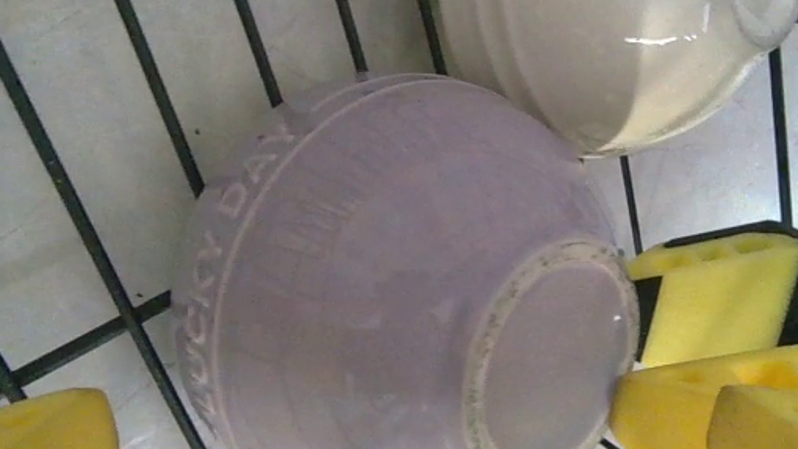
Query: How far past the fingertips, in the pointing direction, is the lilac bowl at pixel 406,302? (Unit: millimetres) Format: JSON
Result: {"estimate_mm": 21}
